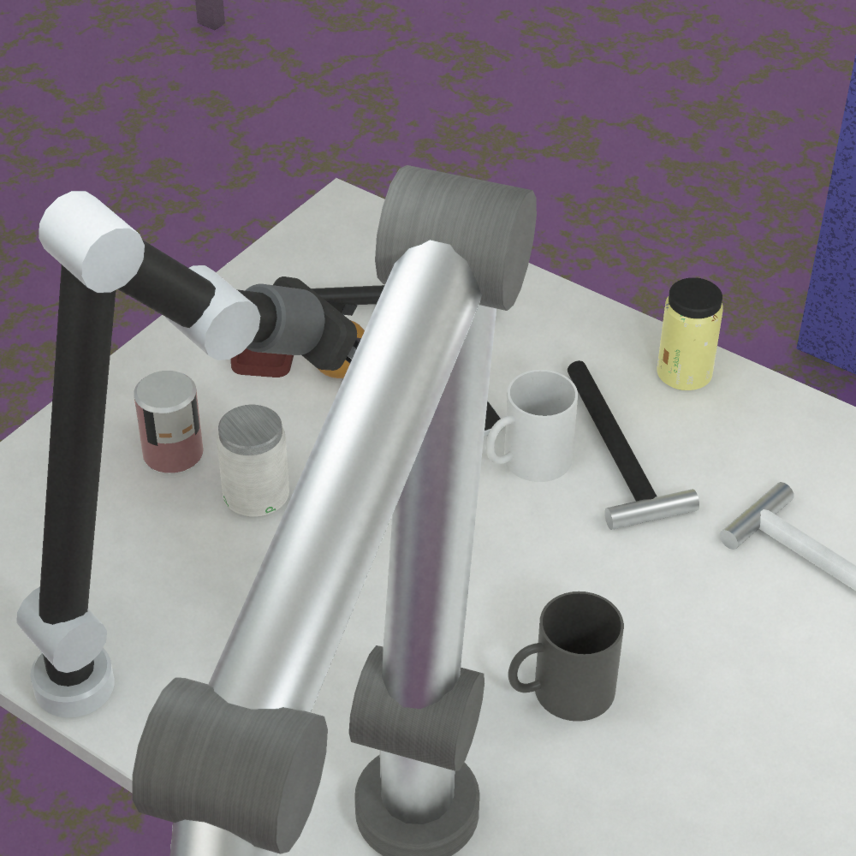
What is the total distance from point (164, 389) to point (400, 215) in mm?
799

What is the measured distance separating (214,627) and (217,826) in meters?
0.811

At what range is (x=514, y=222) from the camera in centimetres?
135.6

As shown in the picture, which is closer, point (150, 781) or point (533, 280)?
point (150, 781)

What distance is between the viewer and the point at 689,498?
6.893ft

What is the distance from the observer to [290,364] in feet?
7.531

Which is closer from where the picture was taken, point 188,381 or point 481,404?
point 481,404

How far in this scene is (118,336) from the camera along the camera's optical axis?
146.95 inches

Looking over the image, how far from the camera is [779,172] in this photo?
4.169 m

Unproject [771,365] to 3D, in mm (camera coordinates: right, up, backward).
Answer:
(714, 129, -3680)

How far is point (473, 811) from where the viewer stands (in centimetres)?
177.6

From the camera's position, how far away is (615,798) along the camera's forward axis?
5.997 ft

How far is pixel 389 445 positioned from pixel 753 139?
10.372 feet

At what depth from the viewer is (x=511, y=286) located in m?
1.399

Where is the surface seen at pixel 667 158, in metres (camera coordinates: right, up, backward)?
(0.568, 0.639, -4.205)

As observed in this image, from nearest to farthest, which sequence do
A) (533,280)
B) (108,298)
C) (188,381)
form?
(108,298) < (188,381) < (533,280)

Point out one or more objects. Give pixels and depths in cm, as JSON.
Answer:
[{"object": "can", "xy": [169, 421], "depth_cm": 209.4}, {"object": "mug", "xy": [537, 436], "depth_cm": 210.0}]

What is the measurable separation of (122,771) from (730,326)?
87.57 inches
